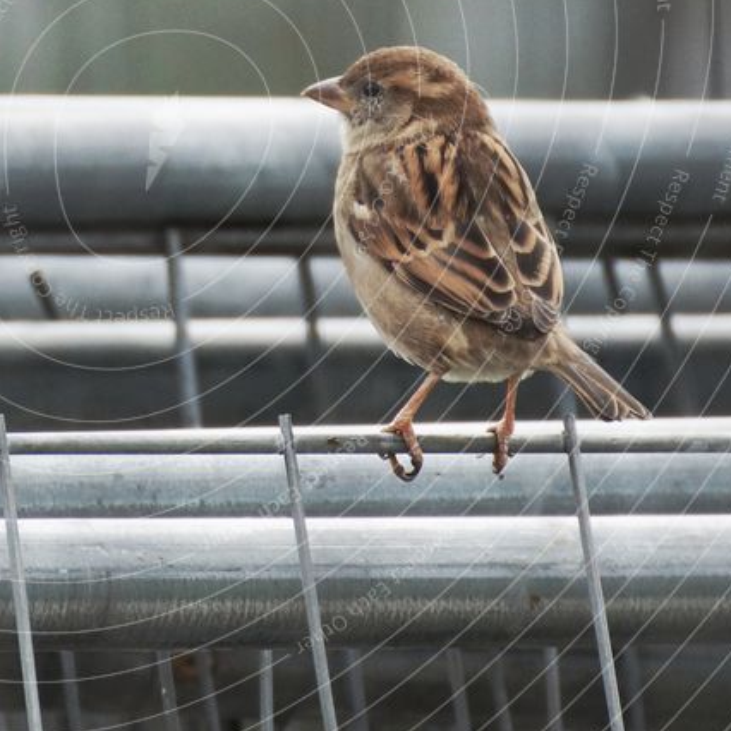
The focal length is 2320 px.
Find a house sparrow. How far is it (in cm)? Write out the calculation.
Pixel: (450, 242)
Edges: (368, 54), (505, 465)
Size in the image = sqrt((505 - 368)**2 + (465 - 54)**2) = 433 px
True size ~ 13.0 cm
Depth = focal length * true size / size in the image = 2320 * 13.0 / 433 = 69.7 cm
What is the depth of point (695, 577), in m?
0.575
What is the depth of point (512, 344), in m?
0.672
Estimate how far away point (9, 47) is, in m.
0.797
